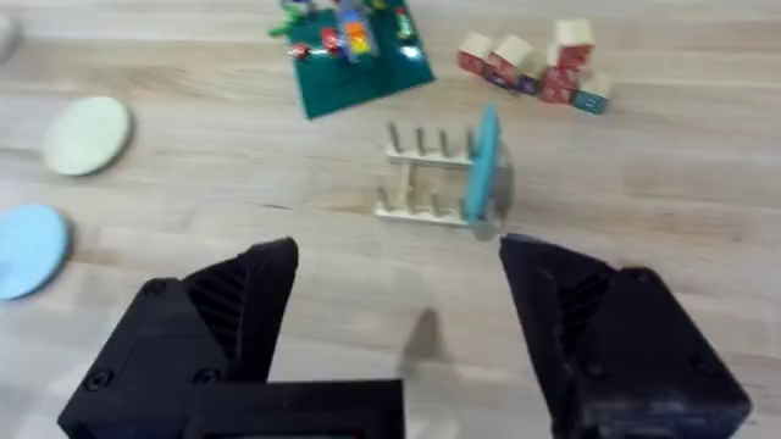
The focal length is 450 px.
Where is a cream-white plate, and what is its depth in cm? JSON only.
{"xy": [89, 134], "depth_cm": 56.9}
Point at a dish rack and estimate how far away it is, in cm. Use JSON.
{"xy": [425, 183], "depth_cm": 47.7}
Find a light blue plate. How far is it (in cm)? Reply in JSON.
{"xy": [26, 249], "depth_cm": 52.1}
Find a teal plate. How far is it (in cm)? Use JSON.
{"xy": [489, 173], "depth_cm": 35.7}
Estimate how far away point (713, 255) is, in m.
0.41
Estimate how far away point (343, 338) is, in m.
0.43
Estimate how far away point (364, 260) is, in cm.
45.6
